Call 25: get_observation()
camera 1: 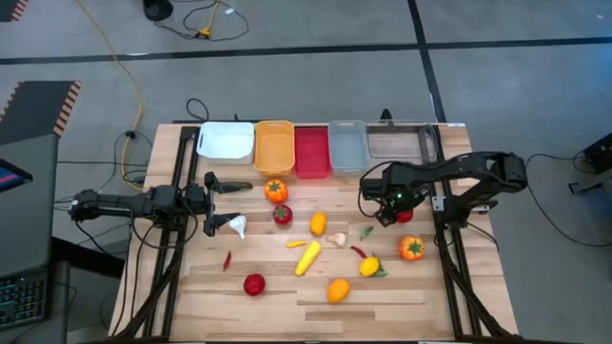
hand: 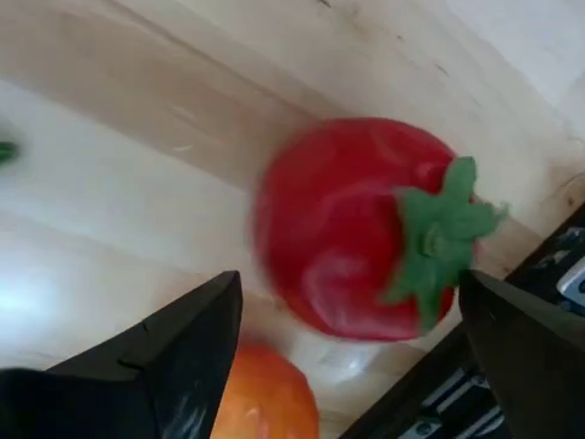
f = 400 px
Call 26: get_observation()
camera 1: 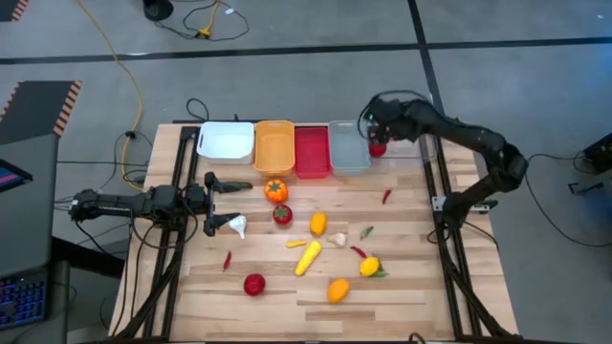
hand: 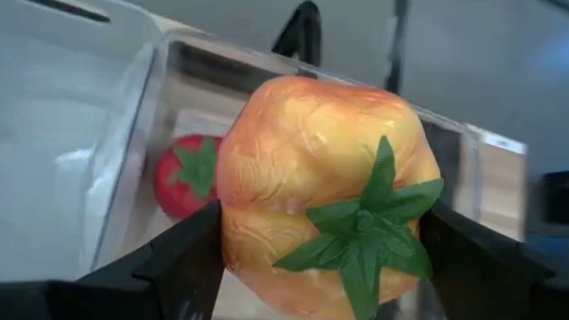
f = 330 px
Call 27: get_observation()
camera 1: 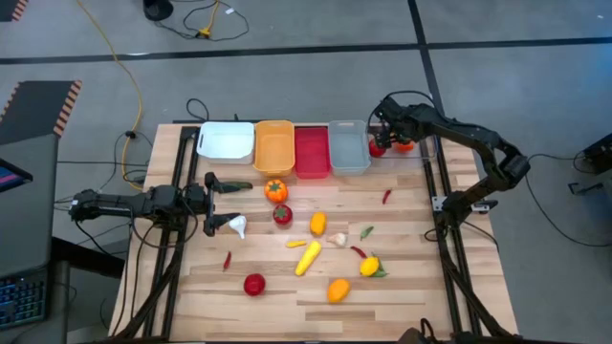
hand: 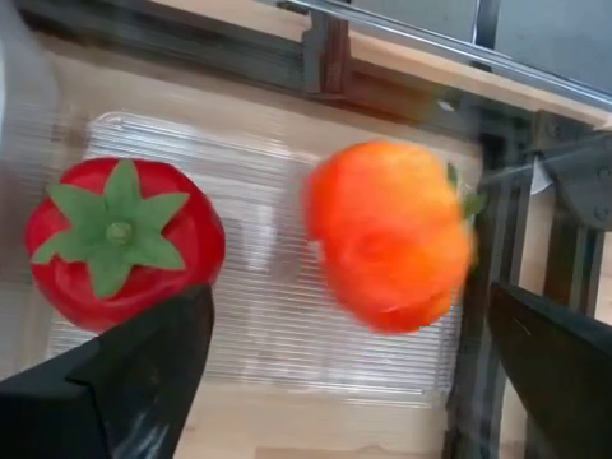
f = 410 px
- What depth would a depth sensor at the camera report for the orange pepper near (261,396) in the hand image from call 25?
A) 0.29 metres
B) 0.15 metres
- B)
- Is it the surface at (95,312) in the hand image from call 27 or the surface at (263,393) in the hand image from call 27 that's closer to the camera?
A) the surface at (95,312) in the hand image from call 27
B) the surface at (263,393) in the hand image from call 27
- A)
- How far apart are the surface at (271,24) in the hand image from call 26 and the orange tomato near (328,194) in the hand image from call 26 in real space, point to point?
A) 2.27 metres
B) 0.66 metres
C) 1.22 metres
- C)
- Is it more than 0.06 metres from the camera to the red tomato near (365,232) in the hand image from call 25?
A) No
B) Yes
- B)
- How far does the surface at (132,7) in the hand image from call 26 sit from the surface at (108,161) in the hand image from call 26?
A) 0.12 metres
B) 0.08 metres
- A)
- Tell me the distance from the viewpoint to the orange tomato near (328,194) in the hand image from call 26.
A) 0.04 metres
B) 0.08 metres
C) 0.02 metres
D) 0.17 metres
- B)
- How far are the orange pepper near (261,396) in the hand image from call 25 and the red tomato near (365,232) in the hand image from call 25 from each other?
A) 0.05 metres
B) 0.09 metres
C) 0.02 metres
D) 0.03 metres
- B)
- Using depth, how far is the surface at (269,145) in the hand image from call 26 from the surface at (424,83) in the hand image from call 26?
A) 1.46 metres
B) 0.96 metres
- A)
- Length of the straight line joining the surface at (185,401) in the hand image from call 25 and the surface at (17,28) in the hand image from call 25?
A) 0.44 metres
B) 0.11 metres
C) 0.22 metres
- B)
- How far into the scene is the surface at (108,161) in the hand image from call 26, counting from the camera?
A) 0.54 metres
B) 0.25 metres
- B)
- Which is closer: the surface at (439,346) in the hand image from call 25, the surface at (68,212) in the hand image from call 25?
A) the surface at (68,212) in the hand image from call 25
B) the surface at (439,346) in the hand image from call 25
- A)
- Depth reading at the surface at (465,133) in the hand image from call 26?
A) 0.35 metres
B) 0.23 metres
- A)
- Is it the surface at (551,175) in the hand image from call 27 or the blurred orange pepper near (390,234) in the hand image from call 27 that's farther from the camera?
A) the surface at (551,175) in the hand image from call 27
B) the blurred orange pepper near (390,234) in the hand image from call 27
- A)
